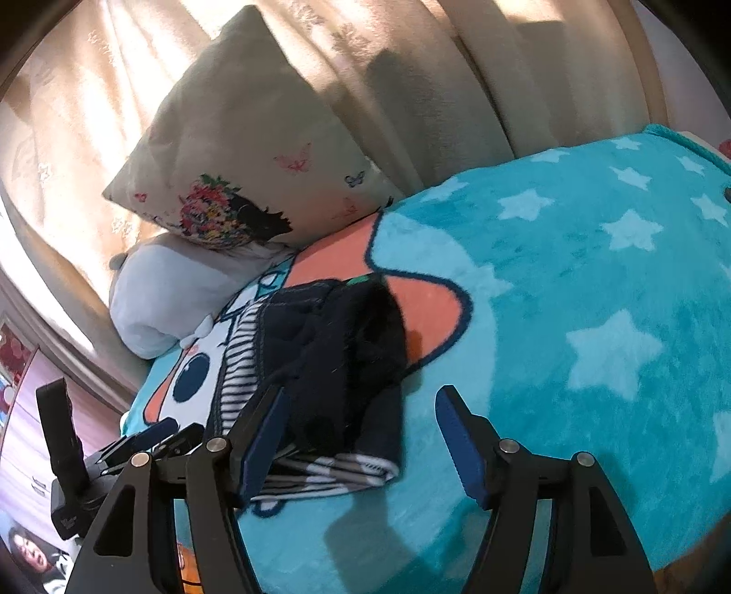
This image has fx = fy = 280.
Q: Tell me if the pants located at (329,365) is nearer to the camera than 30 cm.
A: Yes.
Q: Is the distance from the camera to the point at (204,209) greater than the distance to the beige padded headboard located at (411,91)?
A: Yes.
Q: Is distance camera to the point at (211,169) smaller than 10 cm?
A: No.
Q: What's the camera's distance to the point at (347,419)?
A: 14 cm.
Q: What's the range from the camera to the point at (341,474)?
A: 13 cm.
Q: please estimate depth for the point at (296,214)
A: 33 cm.
